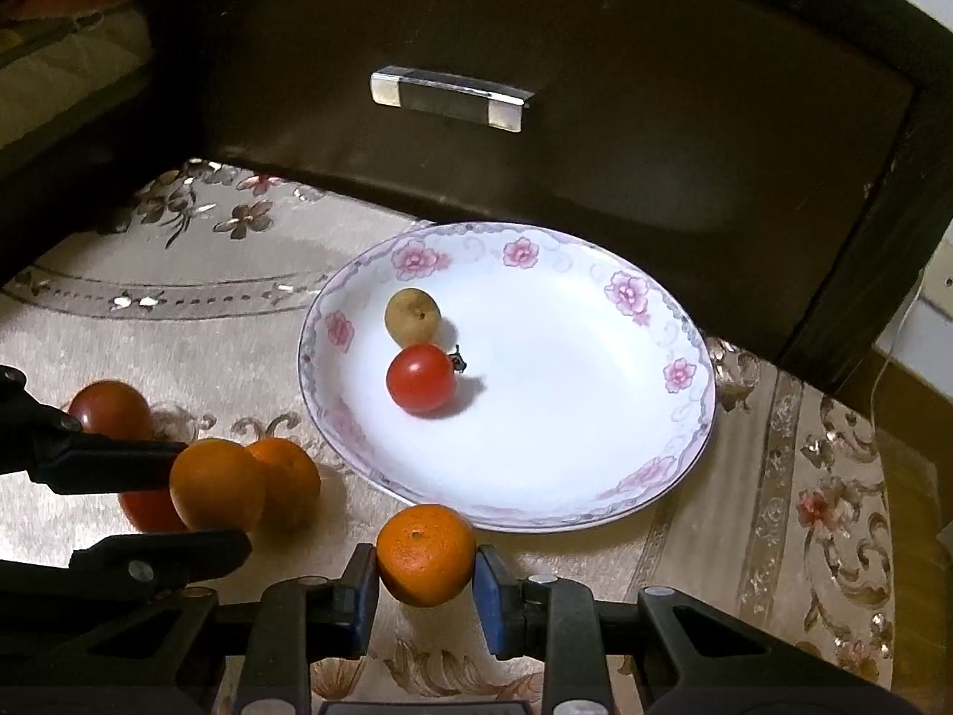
> A caption banner slides in from one edge of the photo. From which edge, top or bottom, must it come to cover the orange at x=427, y=545 before the red tomato at x=419, y=377?
1: bottom
2: top
1
> In image coordinates where y increases downward, which object has the bigger y value: the red tomato at x=419, y=377 or the shiny handle at x=435, y=92?
1: the red tomato
2: the shiny handle
1
